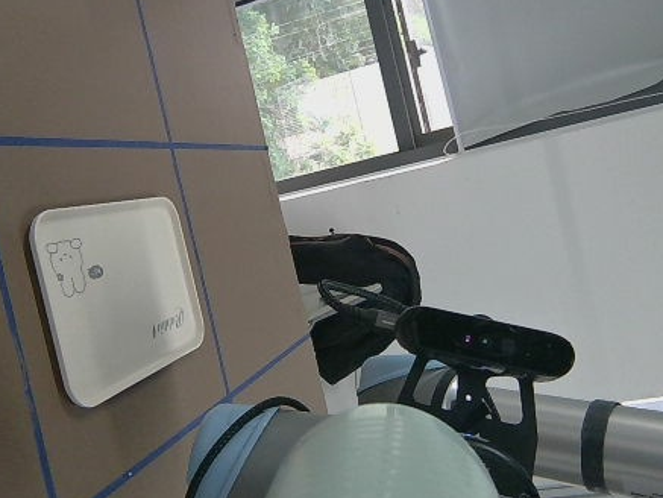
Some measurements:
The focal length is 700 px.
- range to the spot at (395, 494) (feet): 0.5
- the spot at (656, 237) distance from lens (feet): 7.8
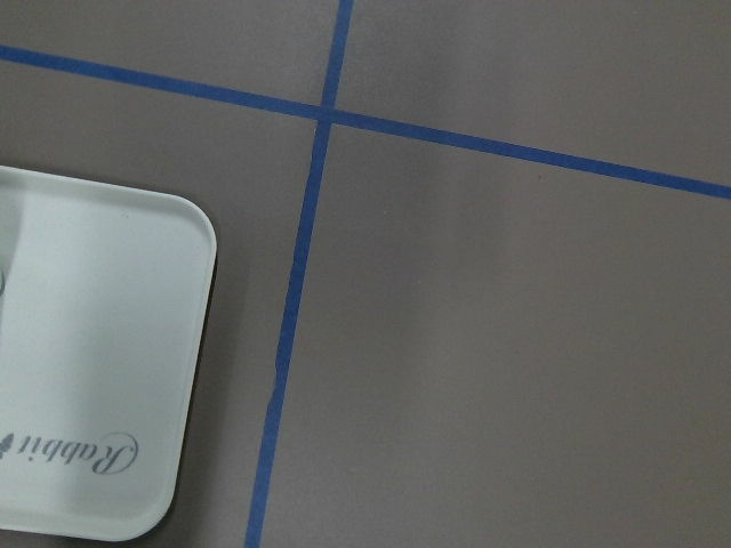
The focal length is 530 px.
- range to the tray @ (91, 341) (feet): 1.1
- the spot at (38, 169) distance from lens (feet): 1.2
